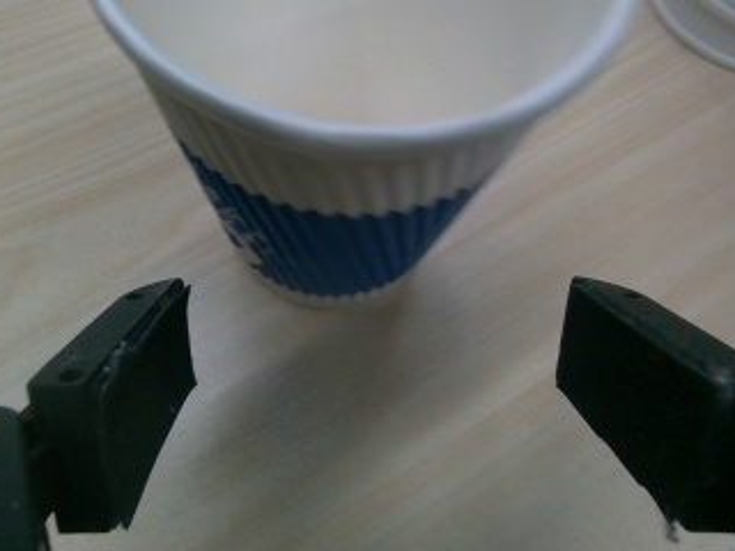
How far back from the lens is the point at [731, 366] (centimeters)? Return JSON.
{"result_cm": 6.8}
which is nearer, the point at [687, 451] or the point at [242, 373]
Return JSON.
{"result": "point at [687, 451]"}
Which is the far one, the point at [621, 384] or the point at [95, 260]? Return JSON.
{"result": "point at [95, 260]"}
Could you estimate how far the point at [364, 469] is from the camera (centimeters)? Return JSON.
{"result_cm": 12.9}
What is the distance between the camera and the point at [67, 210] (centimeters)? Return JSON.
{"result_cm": 14.4}
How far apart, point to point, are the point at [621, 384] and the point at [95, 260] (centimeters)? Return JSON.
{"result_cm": 13.5}
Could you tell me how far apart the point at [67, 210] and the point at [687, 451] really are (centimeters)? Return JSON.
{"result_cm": 15.9}
